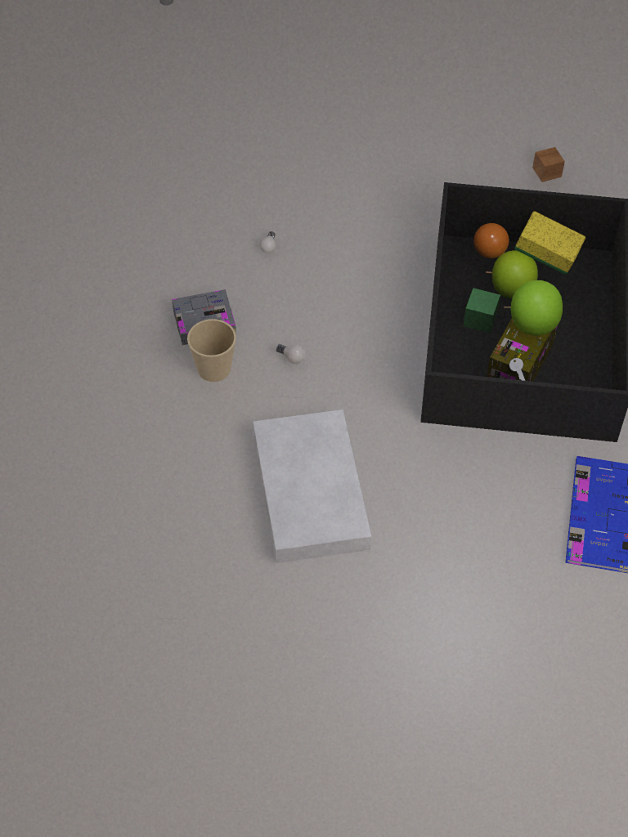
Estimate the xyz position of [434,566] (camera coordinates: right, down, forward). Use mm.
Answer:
(173, 213, 2055)

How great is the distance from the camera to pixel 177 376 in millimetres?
2254

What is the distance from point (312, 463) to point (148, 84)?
36.36 inches

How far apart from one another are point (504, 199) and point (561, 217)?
0.332ft

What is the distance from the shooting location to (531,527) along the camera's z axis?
209.5cm

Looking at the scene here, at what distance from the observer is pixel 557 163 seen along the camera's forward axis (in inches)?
97.88

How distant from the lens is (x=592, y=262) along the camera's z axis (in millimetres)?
2397

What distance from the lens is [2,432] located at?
218.8 centimetres

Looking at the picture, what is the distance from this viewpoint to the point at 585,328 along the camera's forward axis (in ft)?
7.588

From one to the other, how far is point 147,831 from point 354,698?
32.4cm

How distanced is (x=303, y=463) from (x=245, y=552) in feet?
0.520

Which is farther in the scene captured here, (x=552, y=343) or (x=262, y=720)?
(x=552, y=343)

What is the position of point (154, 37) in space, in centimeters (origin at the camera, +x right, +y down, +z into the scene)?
(-30.3, -72.6, 273.2)

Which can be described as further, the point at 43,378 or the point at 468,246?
the point at 468,246

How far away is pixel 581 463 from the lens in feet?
7.053

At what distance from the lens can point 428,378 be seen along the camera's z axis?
6.935 ft

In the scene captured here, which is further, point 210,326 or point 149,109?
point 149,109
